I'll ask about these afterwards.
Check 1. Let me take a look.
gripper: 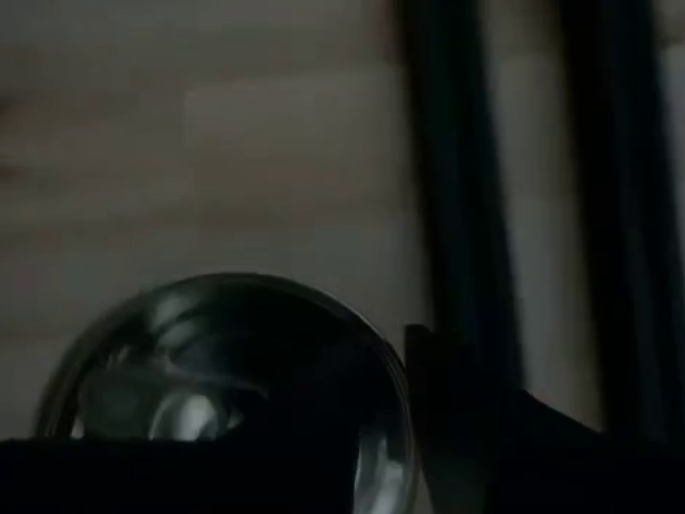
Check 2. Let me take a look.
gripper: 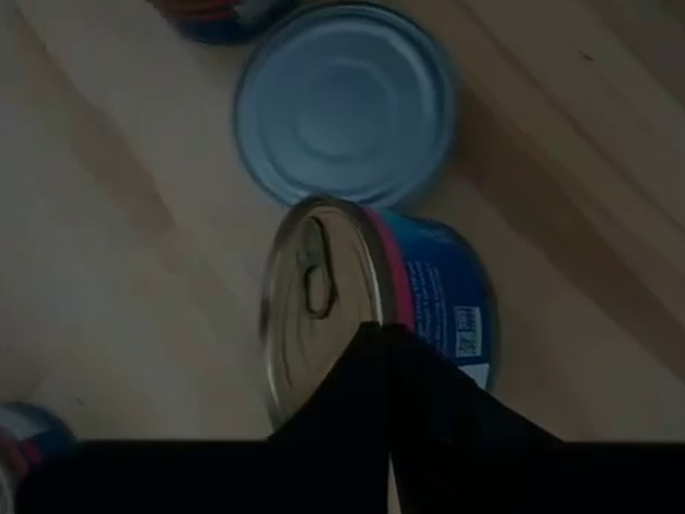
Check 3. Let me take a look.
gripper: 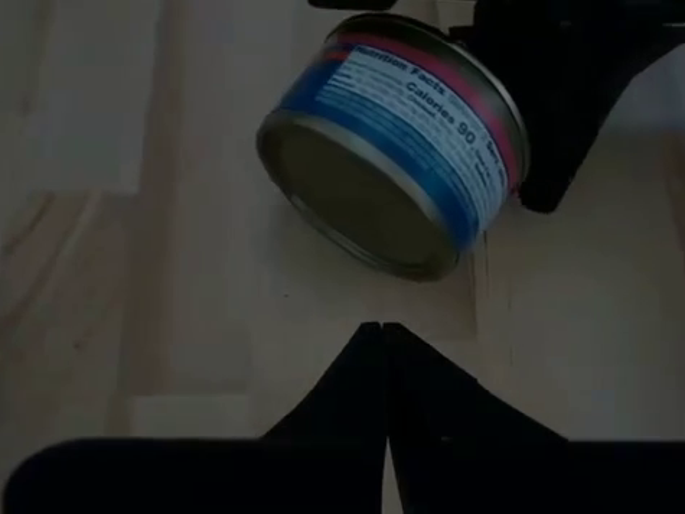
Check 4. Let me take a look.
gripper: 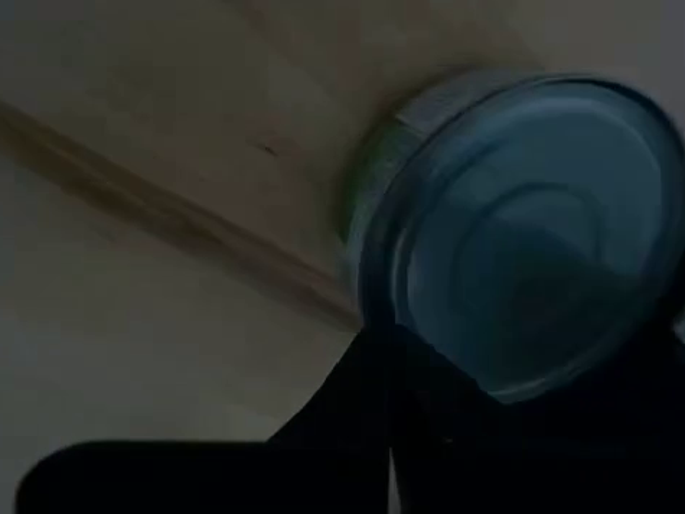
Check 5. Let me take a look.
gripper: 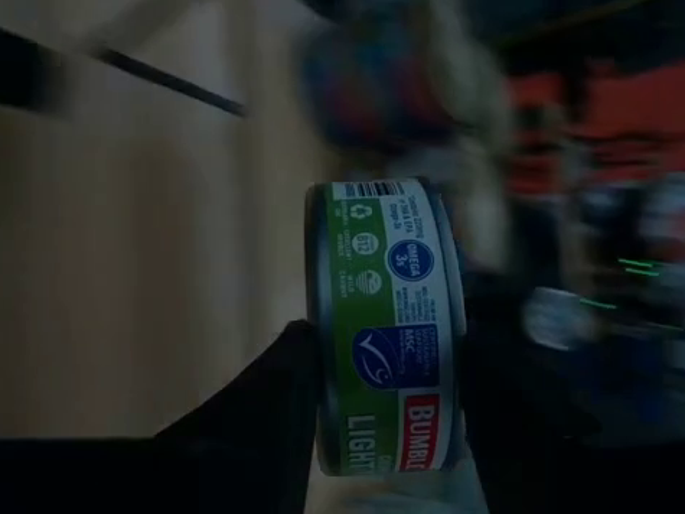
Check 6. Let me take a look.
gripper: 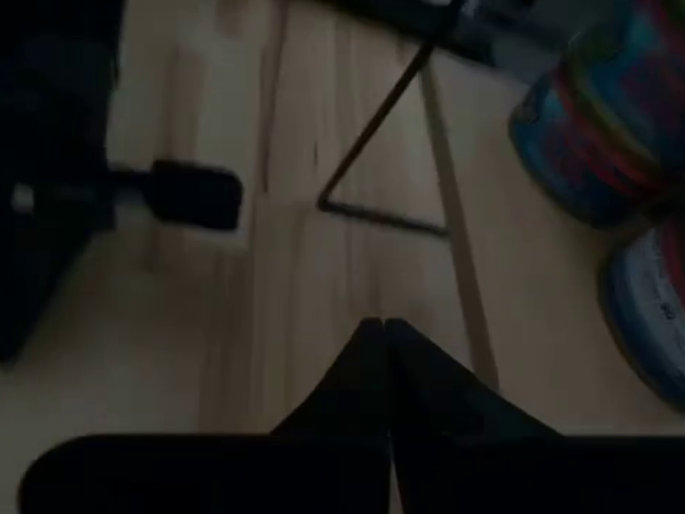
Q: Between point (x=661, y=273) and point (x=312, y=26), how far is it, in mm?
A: 381mm
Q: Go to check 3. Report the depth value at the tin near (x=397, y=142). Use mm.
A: 121mm
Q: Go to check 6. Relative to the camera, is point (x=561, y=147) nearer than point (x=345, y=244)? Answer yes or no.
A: Yes
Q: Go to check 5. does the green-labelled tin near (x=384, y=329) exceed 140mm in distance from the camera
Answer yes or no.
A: No
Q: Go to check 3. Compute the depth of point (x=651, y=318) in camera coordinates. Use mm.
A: 207mm
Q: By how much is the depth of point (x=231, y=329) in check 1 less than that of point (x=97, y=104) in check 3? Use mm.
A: 56mm
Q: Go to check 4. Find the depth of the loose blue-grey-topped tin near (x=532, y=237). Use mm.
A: 108mm
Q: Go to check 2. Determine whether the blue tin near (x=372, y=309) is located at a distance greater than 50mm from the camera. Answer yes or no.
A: Yes
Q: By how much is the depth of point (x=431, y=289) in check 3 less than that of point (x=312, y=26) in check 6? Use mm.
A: 251mm
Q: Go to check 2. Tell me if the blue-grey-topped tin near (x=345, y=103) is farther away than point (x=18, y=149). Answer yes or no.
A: No
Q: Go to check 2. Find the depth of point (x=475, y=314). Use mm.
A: 149mm
